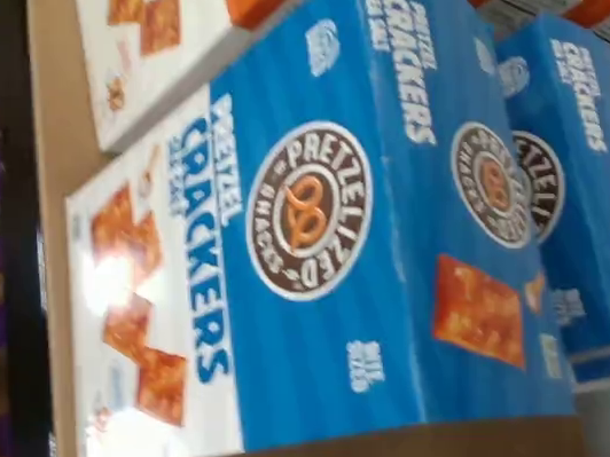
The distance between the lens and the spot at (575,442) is 0.590 metres.
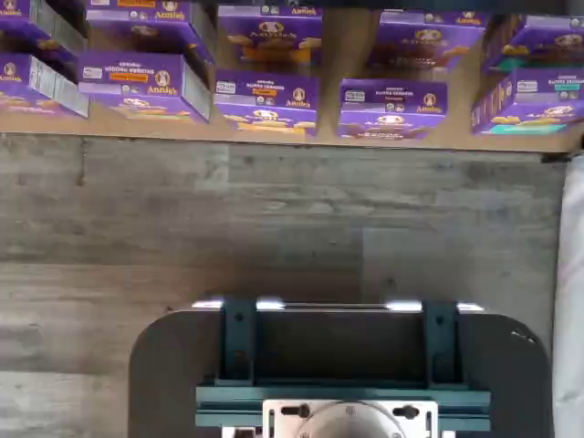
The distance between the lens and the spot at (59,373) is 1.020 metres.
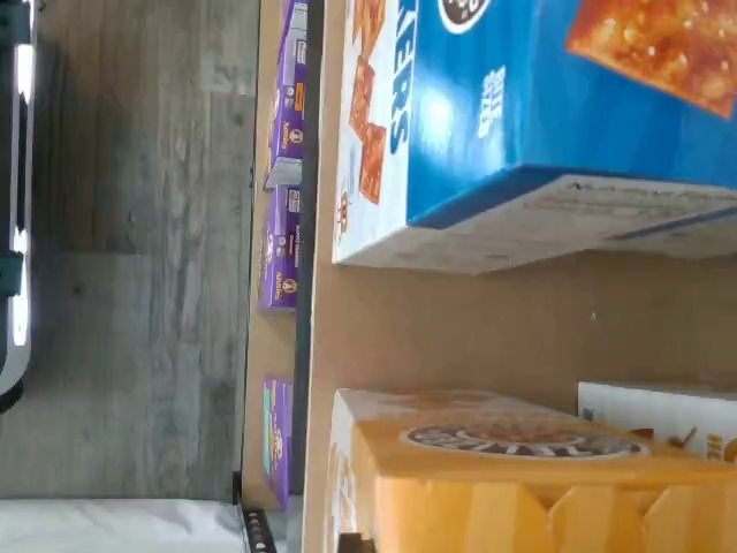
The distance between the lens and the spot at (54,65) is 0.996 metres.
